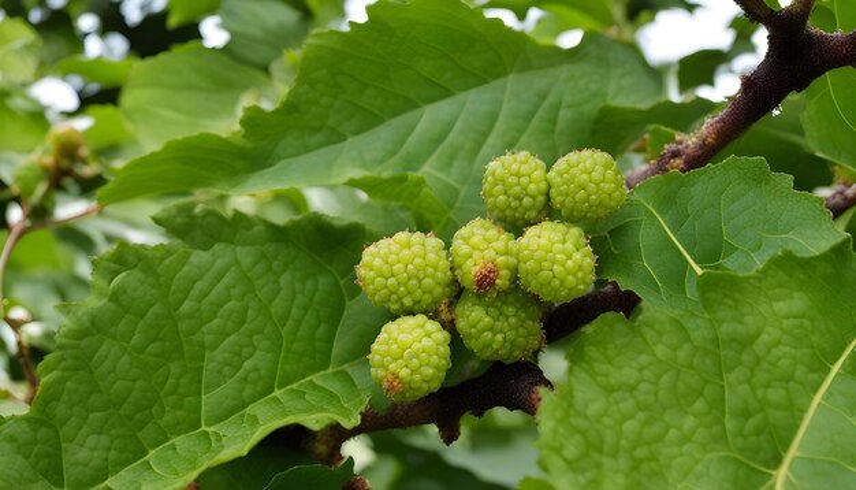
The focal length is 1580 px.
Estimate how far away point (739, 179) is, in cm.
25.2
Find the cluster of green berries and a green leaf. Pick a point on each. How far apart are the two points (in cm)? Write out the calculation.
Cluster of green berries: at (488, 270), depth ≈ 24.8 cm
Green leaf: at (707, 229), depth ≈ 25.3 cm
Difference in the image plane ≈ 3.6 cm
Depth difference = 25.3 − 24.8 = 0.5 cm
Straight-line distance = √(difference in the image plane² + depth difference²) = √(3.6² + 0.5²) = 3.6 cm
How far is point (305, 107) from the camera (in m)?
0.287
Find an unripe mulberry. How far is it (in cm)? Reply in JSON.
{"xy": [406, 273], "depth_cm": 25.2}
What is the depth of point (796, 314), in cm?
23.1
